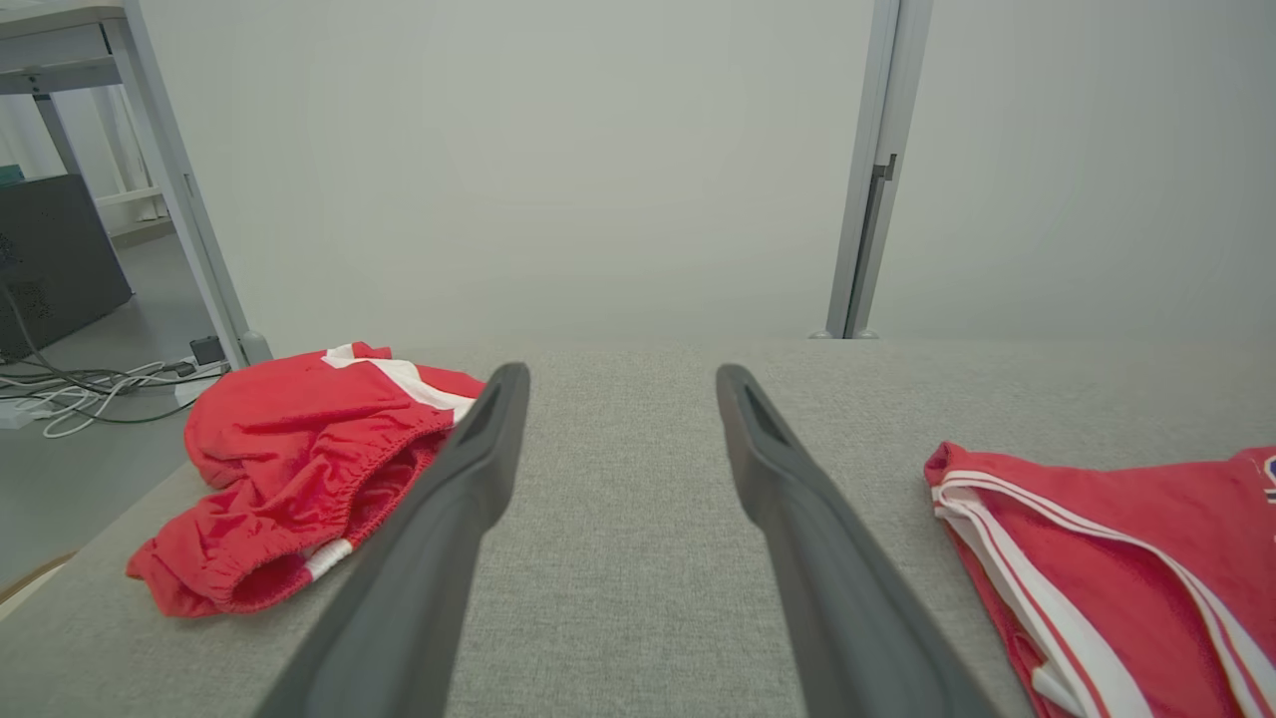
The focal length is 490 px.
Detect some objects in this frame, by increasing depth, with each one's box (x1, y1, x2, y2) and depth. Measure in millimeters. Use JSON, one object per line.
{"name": "red jacket", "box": [127, 343, 482, 616], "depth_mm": 282}
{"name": "black power adapter", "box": [189, 336, 225, 366], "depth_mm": 1195}

